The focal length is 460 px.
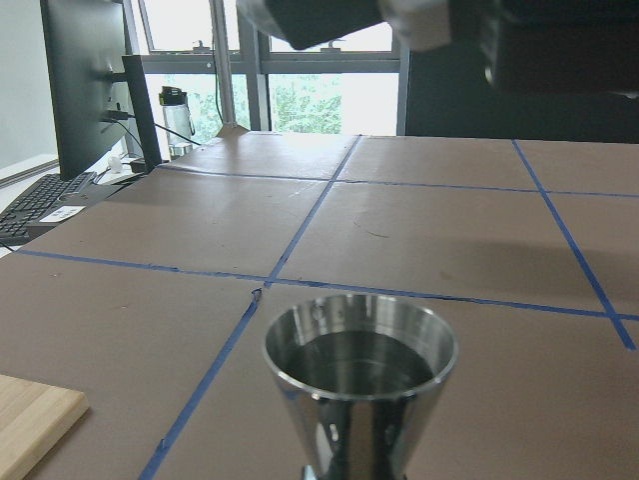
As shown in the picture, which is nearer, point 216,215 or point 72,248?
point 72,248

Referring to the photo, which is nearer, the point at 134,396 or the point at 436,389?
the point at 436,389

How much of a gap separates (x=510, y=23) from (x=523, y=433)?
1.196 feet

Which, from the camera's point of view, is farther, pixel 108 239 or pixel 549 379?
pixel 108 239

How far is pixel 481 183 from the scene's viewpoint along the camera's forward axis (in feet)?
2.989

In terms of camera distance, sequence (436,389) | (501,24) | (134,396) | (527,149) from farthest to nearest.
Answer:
(527,149) → (134,396) → (436,389) → (501,24)

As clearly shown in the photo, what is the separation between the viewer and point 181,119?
1286 millimetres

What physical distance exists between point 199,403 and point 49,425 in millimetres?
116

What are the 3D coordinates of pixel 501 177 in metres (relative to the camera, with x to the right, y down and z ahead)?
(0.367, -0.132, 0.940)

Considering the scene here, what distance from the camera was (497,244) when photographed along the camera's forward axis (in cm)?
67.4

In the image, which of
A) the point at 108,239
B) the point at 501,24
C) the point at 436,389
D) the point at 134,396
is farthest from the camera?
the point at 108,239

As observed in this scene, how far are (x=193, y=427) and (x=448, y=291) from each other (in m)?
0.331

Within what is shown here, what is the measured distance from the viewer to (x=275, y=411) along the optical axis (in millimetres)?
399

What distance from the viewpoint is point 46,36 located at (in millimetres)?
768

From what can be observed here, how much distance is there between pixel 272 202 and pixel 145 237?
0.762 feet

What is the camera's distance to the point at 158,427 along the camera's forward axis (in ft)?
1.265

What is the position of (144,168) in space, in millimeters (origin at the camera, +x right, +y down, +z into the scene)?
(-459, -193, 1212)

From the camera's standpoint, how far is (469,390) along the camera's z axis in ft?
1.365

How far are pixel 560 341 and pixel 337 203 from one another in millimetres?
453

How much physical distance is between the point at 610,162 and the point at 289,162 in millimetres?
712

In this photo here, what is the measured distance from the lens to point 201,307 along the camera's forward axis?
54.5 centimetres

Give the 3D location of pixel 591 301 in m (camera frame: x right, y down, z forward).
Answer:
(0.315, 0.068, 0.538)

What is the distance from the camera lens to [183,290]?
22.81 inches
